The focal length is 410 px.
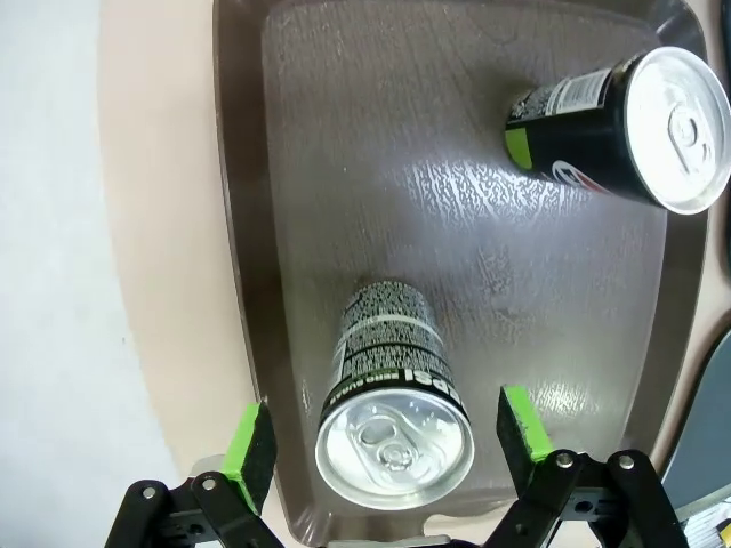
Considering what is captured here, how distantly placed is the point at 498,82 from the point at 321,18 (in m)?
0.100

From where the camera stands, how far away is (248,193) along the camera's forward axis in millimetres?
202

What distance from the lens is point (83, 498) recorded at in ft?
1.016

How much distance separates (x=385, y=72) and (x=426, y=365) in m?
0.148

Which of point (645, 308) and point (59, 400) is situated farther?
point (59, 400)

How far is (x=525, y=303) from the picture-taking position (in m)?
0.235

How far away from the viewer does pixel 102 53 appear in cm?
18.6

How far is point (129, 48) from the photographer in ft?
0.613

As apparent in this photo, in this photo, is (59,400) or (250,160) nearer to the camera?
(250,160)

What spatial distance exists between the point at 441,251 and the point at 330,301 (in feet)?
0.224

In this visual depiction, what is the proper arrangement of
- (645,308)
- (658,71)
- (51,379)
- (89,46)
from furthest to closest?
(51,379) > (645,308) > (89,46) > (658,71)

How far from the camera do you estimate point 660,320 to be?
0.238 meters

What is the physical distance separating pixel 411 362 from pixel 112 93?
8.78 inches

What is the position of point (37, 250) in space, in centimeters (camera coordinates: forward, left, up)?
(22.6, 23.2, 2.1)

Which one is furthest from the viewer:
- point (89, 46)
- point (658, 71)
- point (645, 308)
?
point (645, 308)

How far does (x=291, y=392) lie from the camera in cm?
25.0

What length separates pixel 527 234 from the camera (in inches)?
8.74

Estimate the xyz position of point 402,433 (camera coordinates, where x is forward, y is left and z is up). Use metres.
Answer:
(0.122, -0.011, -0.048)

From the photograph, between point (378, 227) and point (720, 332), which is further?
point (720, 332)

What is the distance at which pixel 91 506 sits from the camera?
0.313 meters

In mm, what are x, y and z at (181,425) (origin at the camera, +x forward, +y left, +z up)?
(266, 133, -105)

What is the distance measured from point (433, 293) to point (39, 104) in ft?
0.939
